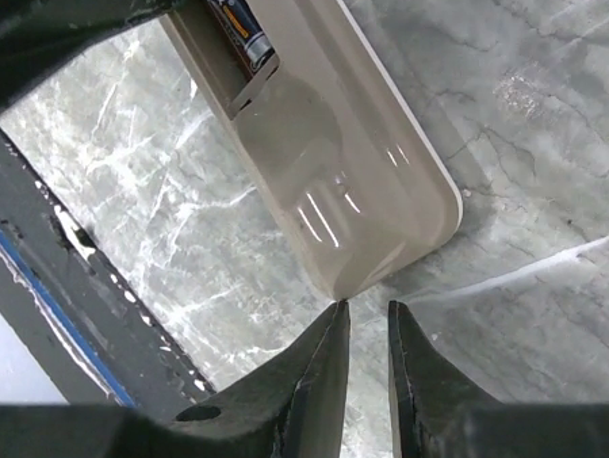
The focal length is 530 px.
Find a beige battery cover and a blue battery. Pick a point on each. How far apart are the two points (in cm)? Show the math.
Beige battery cover: pixel (347, 172), depth: about 12.7 cm
Blue battery: pixel (230, 7), depth: about 12.7 cm
Offset in the image plane: about 4.9 cm
Depth offset = 12.7 - 12.7 = 0.0 cm
Straight-line distance = sqrt(offset in the image plane^2 + depth offset^2) = sqrt(4.9^2 + 0.0^2) = 4.9 cm
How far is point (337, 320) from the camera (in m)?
0.126
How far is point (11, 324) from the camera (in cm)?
31.5
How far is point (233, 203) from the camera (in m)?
0.183
